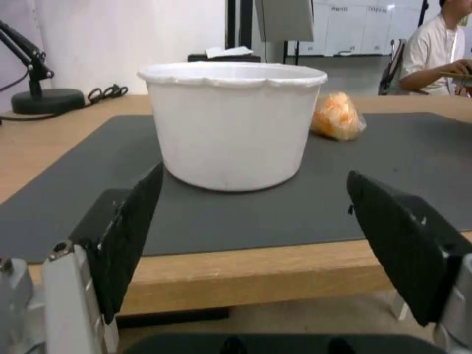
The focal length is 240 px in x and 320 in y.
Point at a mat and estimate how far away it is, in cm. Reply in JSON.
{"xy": [73, 177], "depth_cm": 29.6}
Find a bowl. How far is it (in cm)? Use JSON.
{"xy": [231, 123], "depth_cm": 23.4}
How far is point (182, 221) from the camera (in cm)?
23.2
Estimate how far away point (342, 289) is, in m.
0.190
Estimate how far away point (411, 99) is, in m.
0.819
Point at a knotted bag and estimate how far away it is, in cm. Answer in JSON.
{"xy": [338, 116], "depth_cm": 40.6}
